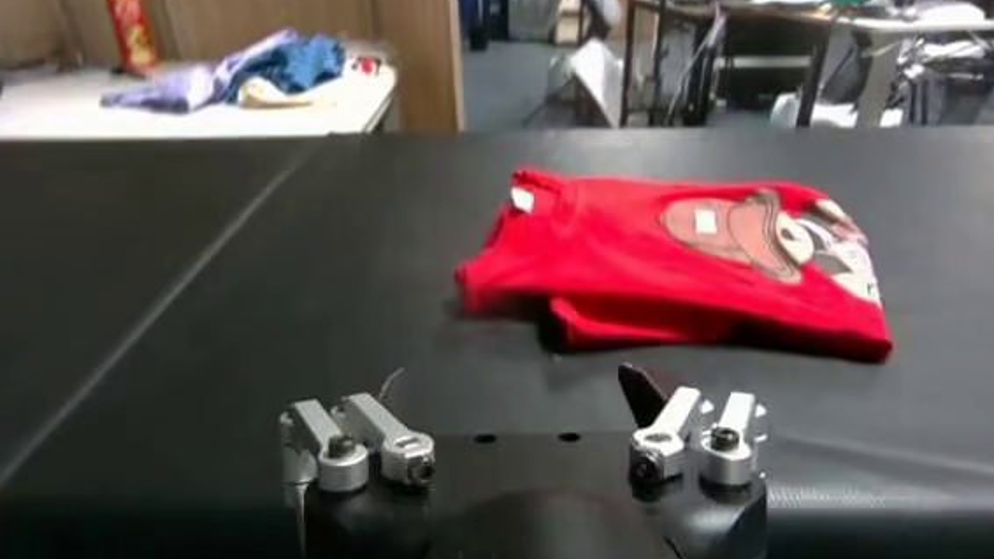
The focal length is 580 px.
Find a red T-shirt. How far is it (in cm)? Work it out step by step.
Pixel: (661, 262)
Endpoints: (481, 254), (874, 274)
Apparent span = √((874 − 481)² + (274 − 254)²) = 394 px
Actual span ≈ 26.6 cm
Distance from the camera = focal length × actual span ÷ apparent span = 580 × 26.6 ÷ 394 = 39.2 cm
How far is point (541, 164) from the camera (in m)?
0.654
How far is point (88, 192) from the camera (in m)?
0.604
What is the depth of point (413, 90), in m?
1.271
